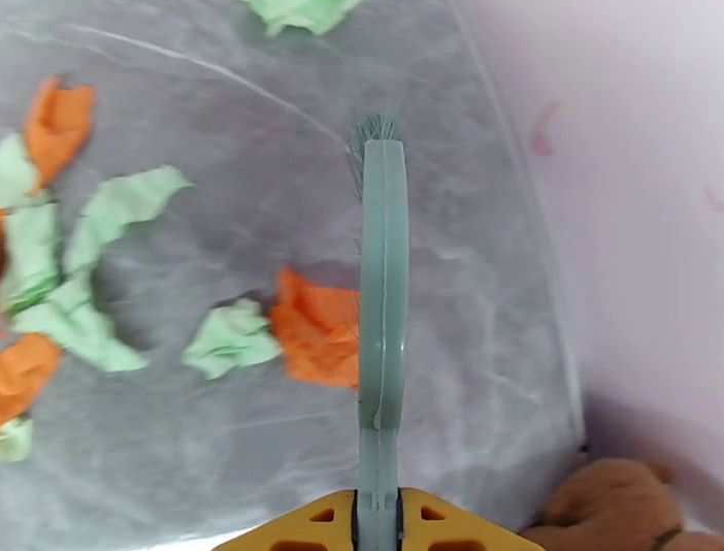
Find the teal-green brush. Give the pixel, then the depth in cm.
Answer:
(384,284), 8.0 cm

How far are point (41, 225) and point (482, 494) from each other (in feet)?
1.21

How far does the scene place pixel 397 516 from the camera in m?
0.07

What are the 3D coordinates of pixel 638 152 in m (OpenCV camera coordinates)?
(0.226, -0.103, 0.291)

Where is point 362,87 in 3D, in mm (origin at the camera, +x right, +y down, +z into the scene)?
(0, -143, 309)

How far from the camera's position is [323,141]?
293mm

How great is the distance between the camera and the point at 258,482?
24.6cm

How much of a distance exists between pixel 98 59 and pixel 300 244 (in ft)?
0.71

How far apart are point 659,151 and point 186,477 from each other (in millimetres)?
414

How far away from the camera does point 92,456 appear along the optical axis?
0.699ft

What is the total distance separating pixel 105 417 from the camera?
22.1cm

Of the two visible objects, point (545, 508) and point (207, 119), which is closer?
point (207, 119)

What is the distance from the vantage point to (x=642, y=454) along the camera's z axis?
0.33m

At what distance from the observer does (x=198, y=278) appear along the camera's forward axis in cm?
25.3

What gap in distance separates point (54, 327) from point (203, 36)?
0.752ft

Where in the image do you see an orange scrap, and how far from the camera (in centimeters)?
(317,329), 23.7 centimeters

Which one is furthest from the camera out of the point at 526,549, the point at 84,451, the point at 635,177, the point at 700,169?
the point at 635,177

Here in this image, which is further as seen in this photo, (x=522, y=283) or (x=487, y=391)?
(x=522, y=283)

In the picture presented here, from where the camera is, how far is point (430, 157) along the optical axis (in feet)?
1.05

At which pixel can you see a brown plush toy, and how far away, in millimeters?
(651, 532), 214 millimeters
